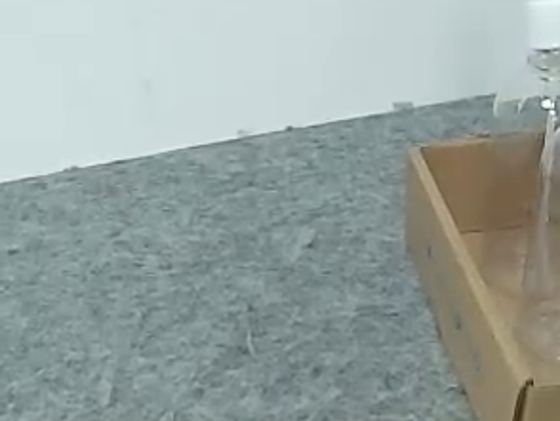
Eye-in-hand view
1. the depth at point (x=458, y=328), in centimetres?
33.1 cm
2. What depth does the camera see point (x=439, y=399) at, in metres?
0.333 m
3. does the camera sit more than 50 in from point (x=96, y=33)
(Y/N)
N
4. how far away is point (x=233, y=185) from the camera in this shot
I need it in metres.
0.480 m
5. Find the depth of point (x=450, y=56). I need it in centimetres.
53.3 cm
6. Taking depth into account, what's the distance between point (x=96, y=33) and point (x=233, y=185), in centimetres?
10.6 cm
